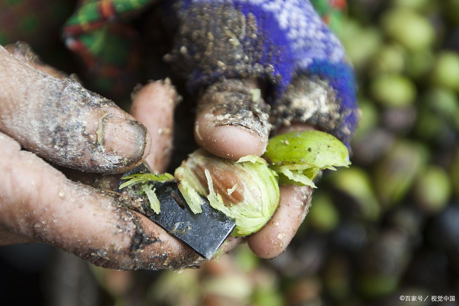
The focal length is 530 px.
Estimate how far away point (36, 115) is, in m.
0.145
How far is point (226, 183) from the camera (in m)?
0.163
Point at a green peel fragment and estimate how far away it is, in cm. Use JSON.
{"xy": [305, 156], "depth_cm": 16.7}
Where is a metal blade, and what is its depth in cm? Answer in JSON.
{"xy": [188, 221], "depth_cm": 15.7}
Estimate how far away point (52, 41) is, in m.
0.231
